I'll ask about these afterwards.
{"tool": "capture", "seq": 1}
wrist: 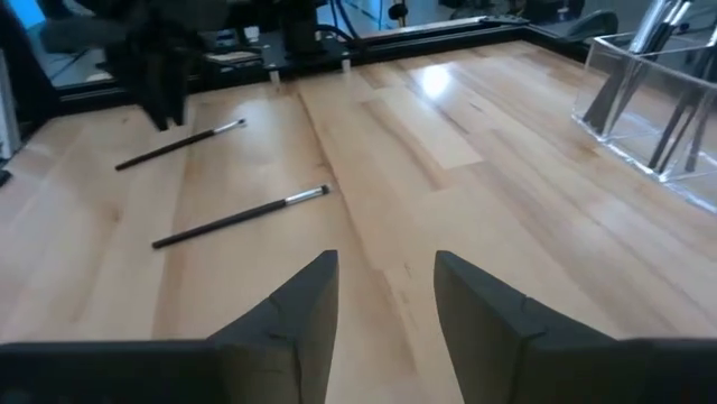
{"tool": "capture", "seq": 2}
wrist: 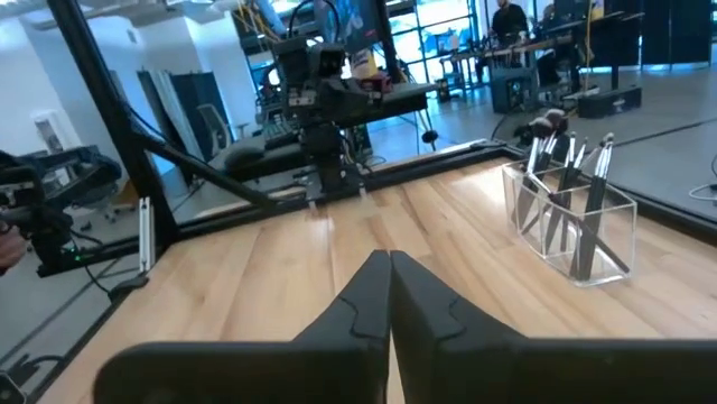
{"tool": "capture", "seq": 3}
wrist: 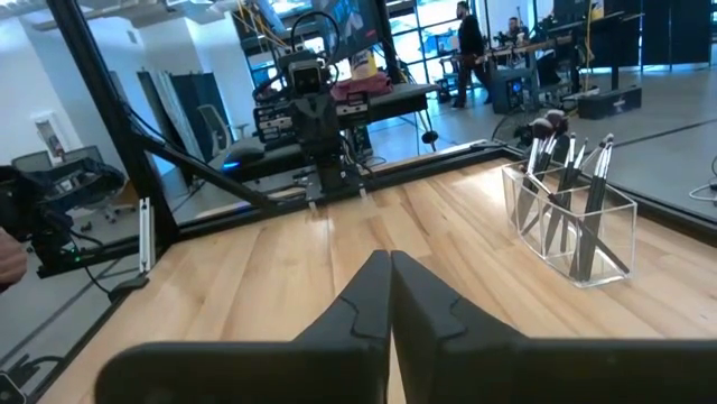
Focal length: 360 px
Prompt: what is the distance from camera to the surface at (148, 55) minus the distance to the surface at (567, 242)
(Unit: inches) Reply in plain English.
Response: The range offset of the surface at (148, 55) beyond the surface at (567, 242) is 165.9 inches.

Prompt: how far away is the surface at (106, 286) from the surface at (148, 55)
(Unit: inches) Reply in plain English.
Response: The vector from the surface at (148, 55) to the surface at (106, 286) has a length of 194.2 inches.

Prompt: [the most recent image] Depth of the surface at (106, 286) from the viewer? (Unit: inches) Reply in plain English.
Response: The surface at (106, 286) lies at roughly 25.3 inches from the camera.

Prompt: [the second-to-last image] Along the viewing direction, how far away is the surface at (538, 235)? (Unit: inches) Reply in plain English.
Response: Measured from the camera, the surface at (538, 235) is 16.6 inches away.

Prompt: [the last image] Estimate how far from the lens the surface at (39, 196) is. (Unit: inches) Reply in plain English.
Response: The range from the camera to the surface at (39, 196) is 27.1 inches.

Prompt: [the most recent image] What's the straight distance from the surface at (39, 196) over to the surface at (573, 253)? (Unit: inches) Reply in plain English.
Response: Measured in 3D, the distance from the surface at (39, 196) to the surface at (573, 253) is 34.8 inches.

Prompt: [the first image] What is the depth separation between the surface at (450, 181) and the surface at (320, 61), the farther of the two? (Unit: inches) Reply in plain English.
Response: Taking the surface at (450, 181) as the reference, the surface at (320, 61) is farther away by 8.4 inches.

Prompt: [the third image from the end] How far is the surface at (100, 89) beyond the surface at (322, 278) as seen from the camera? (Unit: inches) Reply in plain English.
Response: The distance from the camera to the surface at (100, 89) exceeds that to the surface at (322, 278) by 16.7 inches.

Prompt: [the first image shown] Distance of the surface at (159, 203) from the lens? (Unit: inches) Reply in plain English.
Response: Measured from the camera, the surface at (159, 203) is 12.4 inches away.

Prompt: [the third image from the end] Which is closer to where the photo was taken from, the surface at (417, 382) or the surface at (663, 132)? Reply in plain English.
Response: Between the surface at (417, 382) and the surface at (663, 132), the lens is nearest to the surface at (417, 382).

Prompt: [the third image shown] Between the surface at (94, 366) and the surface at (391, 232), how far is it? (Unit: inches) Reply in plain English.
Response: The surface at (94, 366) lies at a distance from the surface at (391, 232) of about 16.4 inches.

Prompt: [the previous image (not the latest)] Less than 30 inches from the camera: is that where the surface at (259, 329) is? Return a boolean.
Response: True

